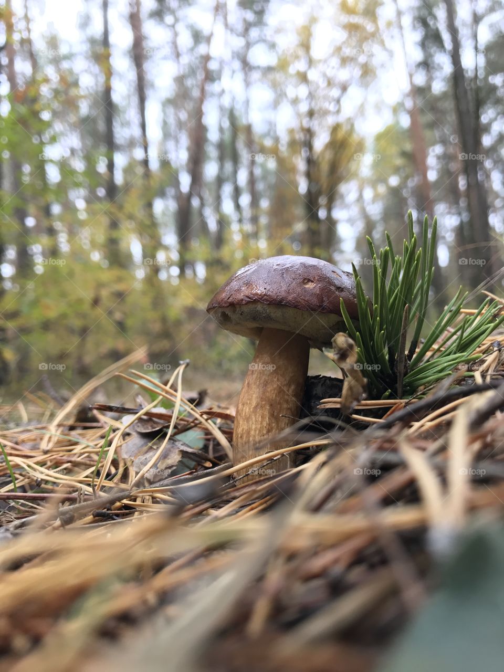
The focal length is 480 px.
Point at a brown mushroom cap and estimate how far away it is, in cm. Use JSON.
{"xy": [285, 298], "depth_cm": 17.7}
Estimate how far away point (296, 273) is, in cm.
18.3
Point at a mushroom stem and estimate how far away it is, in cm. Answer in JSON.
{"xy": [270, 396], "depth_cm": 20.4}
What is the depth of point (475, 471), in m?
0.102
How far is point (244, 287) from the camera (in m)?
0.185
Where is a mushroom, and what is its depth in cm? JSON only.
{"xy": [281, 338], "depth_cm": 20.9}
